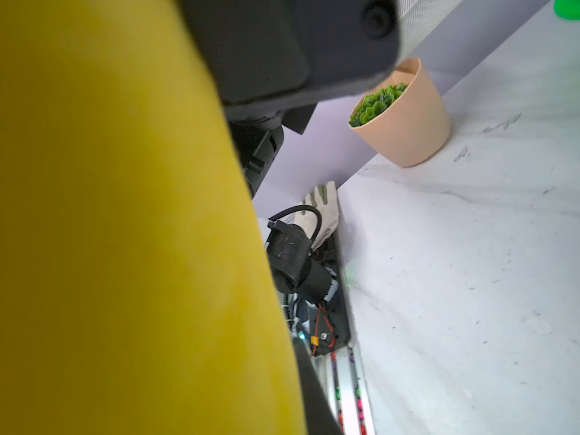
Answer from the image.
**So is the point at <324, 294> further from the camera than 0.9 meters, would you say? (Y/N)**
N

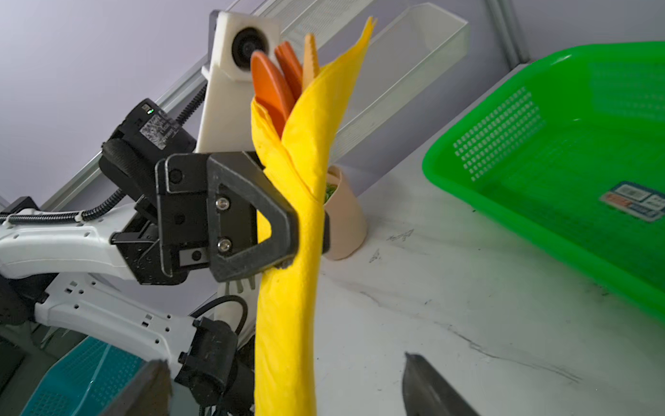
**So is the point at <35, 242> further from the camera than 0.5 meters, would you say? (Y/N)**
N

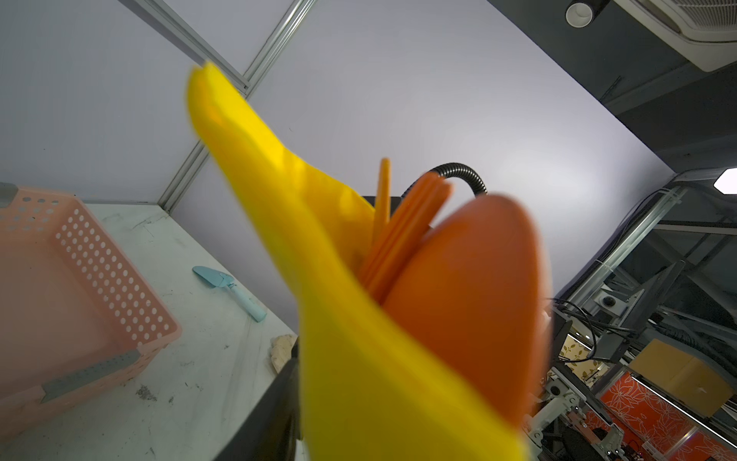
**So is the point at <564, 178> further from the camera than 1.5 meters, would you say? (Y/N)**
N

